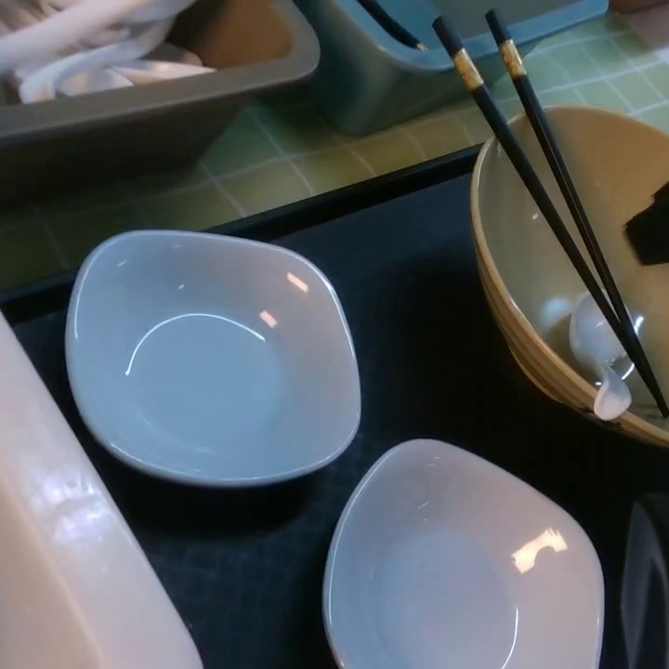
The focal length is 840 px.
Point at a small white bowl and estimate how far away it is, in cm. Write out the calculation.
Position in the image: (212, 363)
Edge pixels: (67, 359), (355, 359)
Size in pixels = 355 - 67 = 288 px
Actual size ≈ 12.6 cm
Depth = focal length * actual size / size in pixels = 840 * 12.6 / 288 = 36.8 cm
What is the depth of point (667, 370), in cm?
49.5
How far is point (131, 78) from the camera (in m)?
0.39
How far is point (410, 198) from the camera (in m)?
0.52
